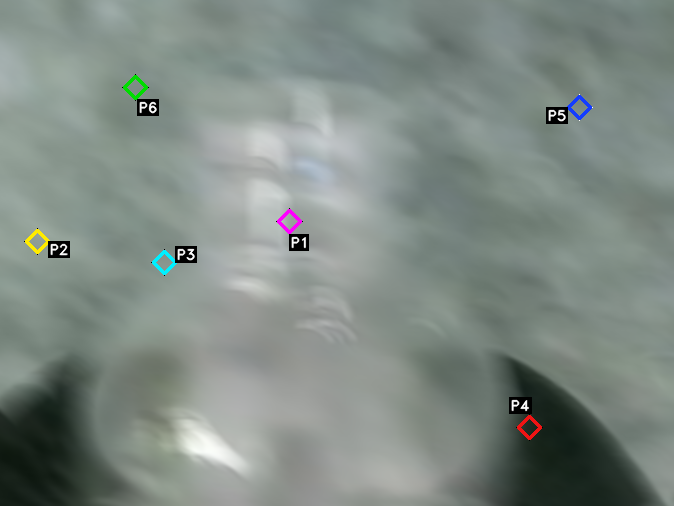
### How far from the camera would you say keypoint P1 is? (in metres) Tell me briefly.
Keypoint P1 is at a depth of 0.106 metres.

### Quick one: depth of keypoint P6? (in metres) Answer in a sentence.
Judging by eye, keypoint P6 is 0.108 metres from the camera.

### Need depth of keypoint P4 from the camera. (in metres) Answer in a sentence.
Looking through the camera, keypoint P4 is about 0.109 metres away.

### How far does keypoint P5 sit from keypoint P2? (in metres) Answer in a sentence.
The vector from keypoint P2 to keypoint P5 has a length of 0.061 metres.

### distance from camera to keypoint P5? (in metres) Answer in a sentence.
The estimated depth of keypoint P5 from the camera is 0.111 metres.

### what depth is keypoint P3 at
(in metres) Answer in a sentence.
Keypoint P3 has a depth from the camera of 0.111 metres.

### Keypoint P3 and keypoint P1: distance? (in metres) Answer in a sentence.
Between keypoint P3 and keypoint P1, the distance is 0.015 metres.

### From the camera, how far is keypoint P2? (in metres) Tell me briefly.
Keypoint P2 appears at a camera distance of 0.114 metres.

